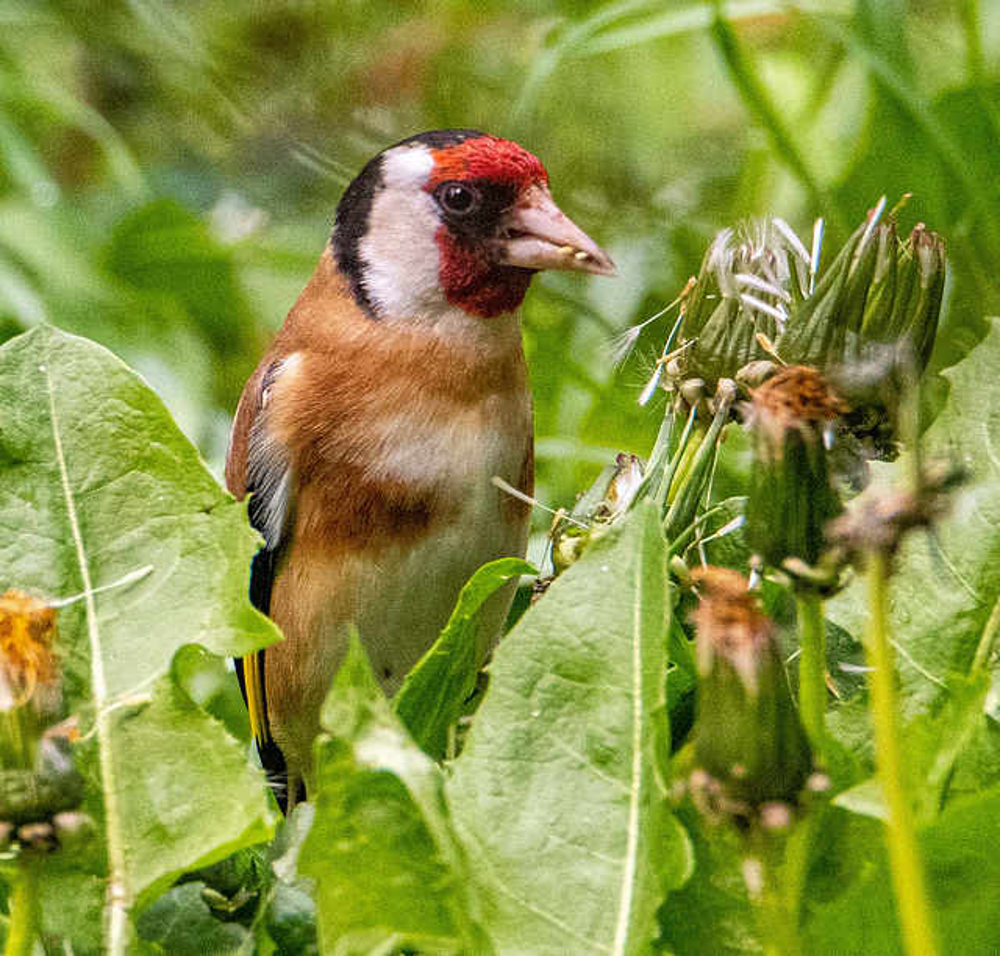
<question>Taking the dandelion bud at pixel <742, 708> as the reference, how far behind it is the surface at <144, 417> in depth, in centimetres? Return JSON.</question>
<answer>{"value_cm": 4.2}</answer>
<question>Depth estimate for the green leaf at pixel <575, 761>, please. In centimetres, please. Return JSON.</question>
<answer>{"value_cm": 24.9}</answer>
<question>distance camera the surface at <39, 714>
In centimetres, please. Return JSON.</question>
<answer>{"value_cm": 24.0}</answer>
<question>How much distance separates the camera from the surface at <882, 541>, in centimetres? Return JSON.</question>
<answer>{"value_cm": 23.1}</answer>
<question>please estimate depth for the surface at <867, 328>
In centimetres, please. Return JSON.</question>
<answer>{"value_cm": 26.5}</answer>
